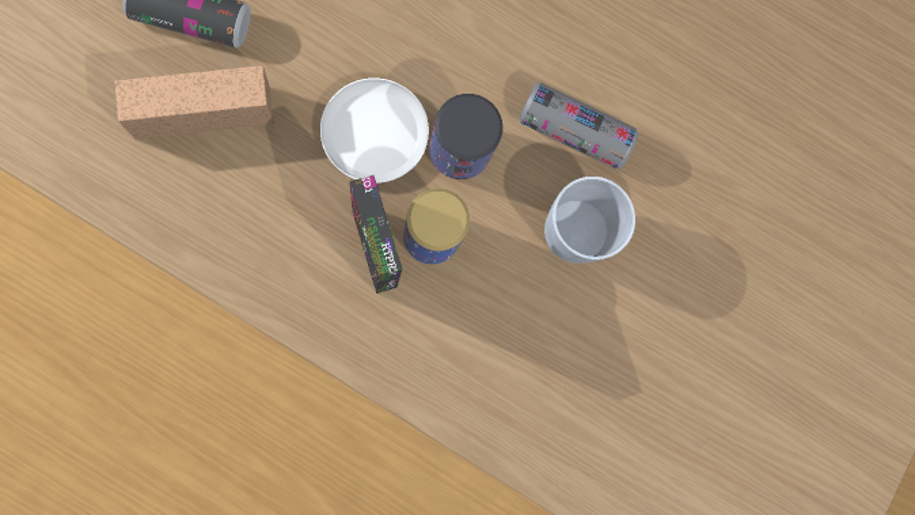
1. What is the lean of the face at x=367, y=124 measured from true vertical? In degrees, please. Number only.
90
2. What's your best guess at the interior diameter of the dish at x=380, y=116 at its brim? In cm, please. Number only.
12.2
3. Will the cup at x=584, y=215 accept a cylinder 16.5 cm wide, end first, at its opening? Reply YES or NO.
NO
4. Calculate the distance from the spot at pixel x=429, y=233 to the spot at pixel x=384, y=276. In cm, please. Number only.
7.8
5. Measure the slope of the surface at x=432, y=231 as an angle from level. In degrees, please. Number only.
0
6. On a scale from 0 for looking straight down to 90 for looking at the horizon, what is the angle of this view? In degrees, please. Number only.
9
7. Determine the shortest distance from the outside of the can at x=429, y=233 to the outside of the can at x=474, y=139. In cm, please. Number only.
3.9
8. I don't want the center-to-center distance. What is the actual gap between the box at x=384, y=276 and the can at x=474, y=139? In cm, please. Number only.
8.7
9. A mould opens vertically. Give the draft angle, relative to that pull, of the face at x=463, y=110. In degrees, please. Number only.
90
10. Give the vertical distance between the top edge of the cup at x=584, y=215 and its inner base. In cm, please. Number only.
8.9
